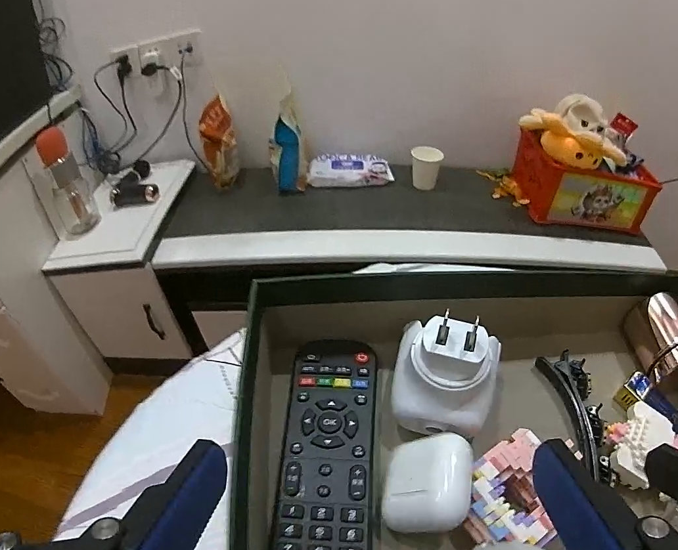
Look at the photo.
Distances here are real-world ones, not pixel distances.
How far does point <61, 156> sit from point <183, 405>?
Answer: From point <183, 405> to point <61, 156> it is 30.3 inches.
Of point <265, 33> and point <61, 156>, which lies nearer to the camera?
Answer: Of point <265, 33> and point <61, 156>, the shallower in depth is point <61, 156>.
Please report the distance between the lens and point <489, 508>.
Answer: In camera coordinates, point <489, 508> has a depth of 5.5 inches.
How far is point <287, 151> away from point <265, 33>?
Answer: Taking depth into account, point <287, 151> and point <265, 33> are 11.8 inches apart.
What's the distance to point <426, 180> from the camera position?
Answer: Point <426, 180> is at a depth of 35.9 inches.
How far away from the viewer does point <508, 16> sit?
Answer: The picture puts point <508, 16> at a depth of 29.1 inches.
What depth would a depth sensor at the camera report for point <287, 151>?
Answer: From the viewpoint of this photo, point <287, 151> is 33.3 inches away.
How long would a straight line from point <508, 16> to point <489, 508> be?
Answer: Between point <508, 16> and point <489, 508>, the distance is 38.6 inches.
